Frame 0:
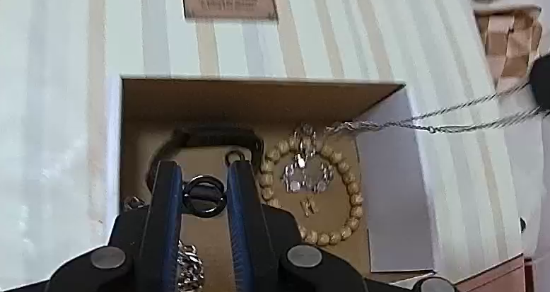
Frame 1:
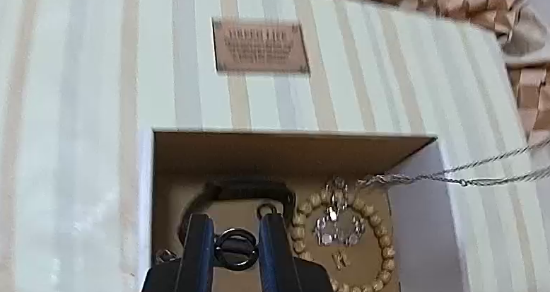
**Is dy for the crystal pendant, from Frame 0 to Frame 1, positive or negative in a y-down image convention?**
positive

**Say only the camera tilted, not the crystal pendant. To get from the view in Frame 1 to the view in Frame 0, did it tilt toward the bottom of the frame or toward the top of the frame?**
toward the bottom of the frame

